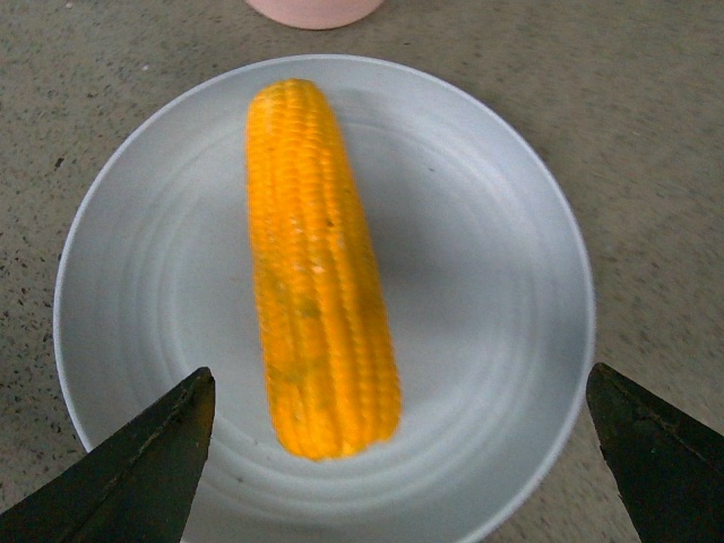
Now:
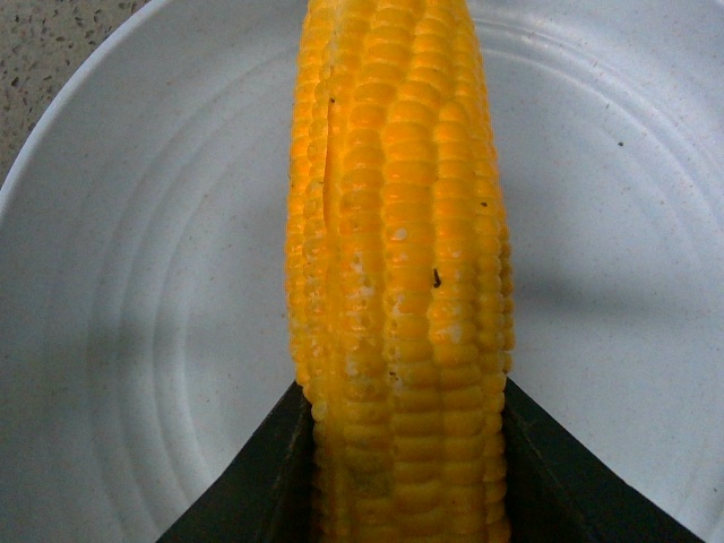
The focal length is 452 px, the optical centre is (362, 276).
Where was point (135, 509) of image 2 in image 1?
[147, 395]
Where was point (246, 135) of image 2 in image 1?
[209, 180]
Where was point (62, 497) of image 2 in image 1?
[106, 383]
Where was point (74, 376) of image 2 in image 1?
[112, 316]
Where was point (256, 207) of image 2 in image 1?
[216, 220]
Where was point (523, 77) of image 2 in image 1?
[369, 138]
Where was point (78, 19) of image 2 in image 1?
[111, 124]
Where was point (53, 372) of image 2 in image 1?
[101, 313]
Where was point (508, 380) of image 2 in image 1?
on the gripper
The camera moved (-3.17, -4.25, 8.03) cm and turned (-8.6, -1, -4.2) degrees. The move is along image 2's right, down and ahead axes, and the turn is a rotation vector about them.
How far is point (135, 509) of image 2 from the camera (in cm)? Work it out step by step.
Same point in image 1: (147, 395)
Lens distortion: small
Corrected for the turn = (147, 395) rotated by (8.6, 1, 4.2) degrees = (156, 309)
Disparity in y = 309 - 509 = -200 px
Pixels from centre = 309 - 276 = 33 px
Depth = (focal length × move down - pixels from centre × move ahead) / disparity = (452 × (-4.25) - 33 × 8.03) / (-200) = (-1921 - 264.99) / (-200) = -2185.99 / (-200) = 10.9 cm
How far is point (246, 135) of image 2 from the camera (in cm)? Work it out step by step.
Same point in image 1: (209, 180)
Lens distortion: small
Corrected for the turn = (209, 180) rotated by (8.6, 1, 4.2) degrees = (221, 96)
Disparity in y = 96 - 135 = -39 px
Pixels from centre = 96 - 276 = -180 px
Depth = (focal length × move down - pixels from centre × move ahead) / disparity = (452 × (-4.25) - (-180) × 8.03) / (-39) = (-1921 - (-1445.4)) / (-39) = -475.6 / (-39) = 12.2 cm
